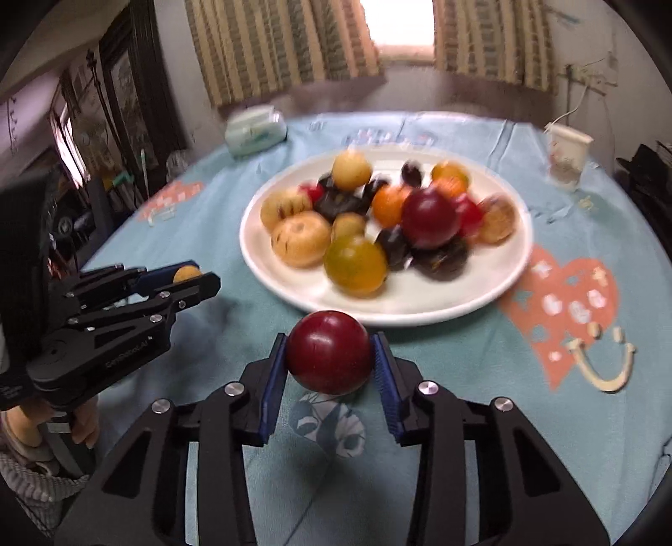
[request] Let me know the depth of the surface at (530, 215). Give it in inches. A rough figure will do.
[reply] I'd estimate 8 inches.
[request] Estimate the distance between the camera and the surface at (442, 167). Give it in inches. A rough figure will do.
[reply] 9 inches.
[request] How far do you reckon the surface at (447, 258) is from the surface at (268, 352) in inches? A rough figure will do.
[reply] It comes to 5 inches.
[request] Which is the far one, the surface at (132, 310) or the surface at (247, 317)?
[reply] The surface at (247, 317) lies farther out.
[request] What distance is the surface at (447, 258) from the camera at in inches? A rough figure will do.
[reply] Roughly 6 inches from the viewpoint.
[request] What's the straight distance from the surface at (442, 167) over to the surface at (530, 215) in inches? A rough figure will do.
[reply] About 4 inches apart.
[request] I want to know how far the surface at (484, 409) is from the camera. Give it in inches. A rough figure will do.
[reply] Approximately 3 inches.
